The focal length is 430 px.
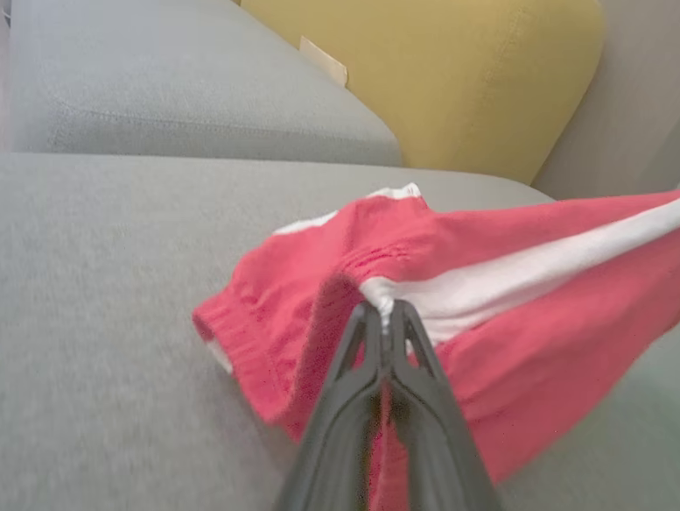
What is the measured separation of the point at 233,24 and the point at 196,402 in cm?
99.2

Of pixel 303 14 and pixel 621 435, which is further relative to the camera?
pixel 303 14

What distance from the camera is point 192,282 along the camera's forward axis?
25.6cm

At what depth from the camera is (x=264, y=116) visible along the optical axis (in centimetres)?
64.1

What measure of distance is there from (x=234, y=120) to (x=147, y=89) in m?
0.11

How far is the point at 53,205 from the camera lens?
0.29m

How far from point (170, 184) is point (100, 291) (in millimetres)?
135

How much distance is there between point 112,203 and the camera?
0.997 ft

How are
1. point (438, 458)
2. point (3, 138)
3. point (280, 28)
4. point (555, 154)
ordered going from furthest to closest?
point (280, 28) → point (3, 138) → point (555, 154) → point (438, 458)

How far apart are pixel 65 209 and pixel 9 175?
59 mm

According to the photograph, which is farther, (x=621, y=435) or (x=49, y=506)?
(x=621, y=435)

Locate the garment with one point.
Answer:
[523, 329]

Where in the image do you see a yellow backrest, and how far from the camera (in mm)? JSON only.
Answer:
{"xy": [427, 39], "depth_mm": 789}

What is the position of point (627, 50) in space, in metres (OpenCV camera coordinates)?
(0.551, -0.395, 0.770)

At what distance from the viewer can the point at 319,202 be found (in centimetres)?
38.2

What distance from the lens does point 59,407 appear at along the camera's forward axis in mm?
180

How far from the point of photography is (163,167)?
1.221 feet

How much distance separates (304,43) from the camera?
3.747ft

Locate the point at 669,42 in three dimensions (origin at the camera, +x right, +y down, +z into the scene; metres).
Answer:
(0.592, -0.387, 0.712)
